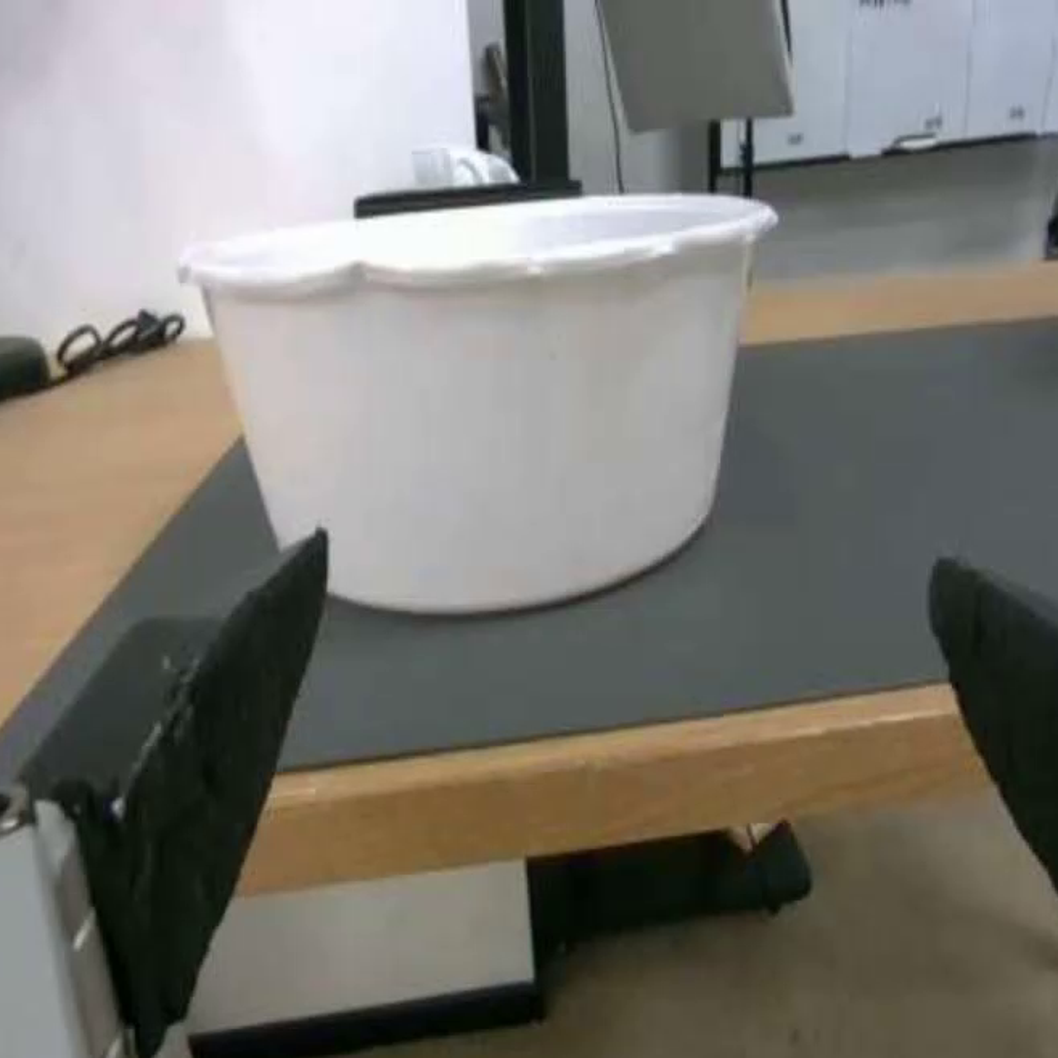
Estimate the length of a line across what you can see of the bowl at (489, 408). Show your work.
Real size ~ 18.1 cm
Opposite edges: (244, 434), (730, 383)
Size in the image = sqrt((730 - 244)**2 + (434 - 383)**2) = 489 px
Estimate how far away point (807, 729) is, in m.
0.232
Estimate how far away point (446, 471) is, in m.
0.253
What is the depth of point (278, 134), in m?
0.770
